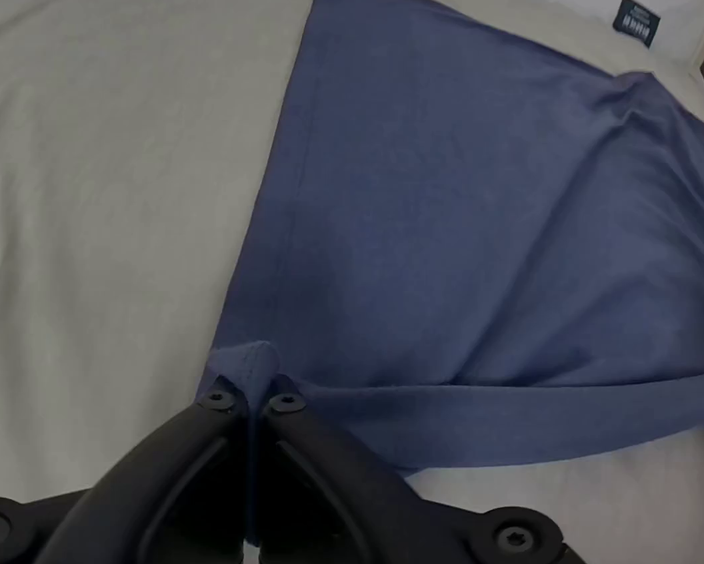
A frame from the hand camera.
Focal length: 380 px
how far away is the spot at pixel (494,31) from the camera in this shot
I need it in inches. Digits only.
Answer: 13.9
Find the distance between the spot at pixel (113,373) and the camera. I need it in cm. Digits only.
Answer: 11.9
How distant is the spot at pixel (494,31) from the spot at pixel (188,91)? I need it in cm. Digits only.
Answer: 34.9
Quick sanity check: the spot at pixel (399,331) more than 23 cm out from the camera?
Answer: No
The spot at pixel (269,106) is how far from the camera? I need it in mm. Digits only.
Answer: 208
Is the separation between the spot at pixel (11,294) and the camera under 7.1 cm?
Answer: No
